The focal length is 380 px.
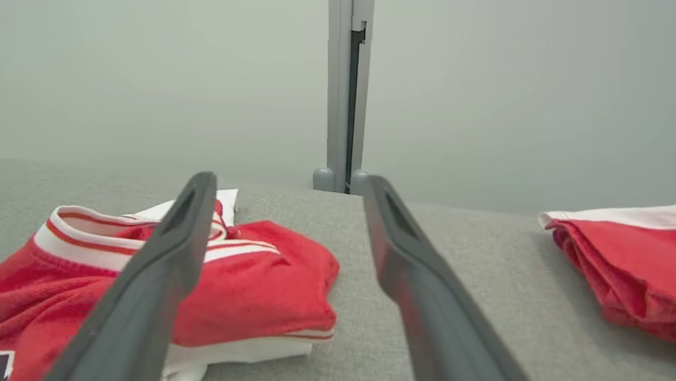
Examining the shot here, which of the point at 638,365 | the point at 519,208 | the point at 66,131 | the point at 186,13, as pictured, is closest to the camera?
the point at 638,365

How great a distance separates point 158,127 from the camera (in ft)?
2.268

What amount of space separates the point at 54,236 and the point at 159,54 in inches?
22.00

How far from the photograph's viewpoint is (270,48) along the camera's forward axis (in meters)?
0.581

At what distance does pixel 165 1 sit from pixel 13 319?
1.888ft

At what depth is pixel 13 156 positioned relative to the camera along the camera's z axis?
0.801m

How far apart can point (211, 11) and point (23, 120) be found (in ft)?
1.799

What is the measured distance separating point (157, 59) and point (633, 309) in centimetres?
69.3

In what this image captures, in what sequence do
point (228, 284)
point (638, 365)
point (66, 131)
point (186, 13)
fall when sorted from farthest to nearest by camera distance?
1. point (66, 131)
2. point (186, 13)
3. point (638, 365)
4. point (228, 284)

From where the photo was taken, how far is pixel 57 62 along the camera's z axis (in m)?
0.652

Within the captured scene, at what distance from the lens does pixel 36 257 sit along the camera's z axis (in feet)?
0.514

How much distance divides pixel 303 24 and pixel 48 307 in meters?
0.513

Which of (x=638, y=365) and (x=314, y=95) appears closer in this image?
(x=638, y=365)

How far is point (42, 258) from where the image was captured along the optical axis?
156 millimetres

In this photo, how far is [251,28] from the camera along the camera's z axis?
0.569 metres

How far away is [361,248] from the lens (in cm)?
31.5

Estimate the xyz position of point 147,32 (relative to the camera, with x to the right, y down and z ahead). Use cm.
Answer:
(-33.1, -27.5, 59.6)

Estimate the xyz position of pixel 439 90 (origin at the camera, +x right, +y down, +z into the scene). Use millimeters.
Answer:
(151, -154, 580)

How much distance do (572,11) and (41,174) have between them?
2.306 feet

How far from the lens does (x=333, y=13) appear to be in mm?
544

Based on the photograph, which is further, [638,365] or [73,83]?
[73,83]

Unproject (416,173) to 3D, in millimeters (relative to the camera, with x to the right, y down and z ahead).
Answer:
(131, -30, 661)
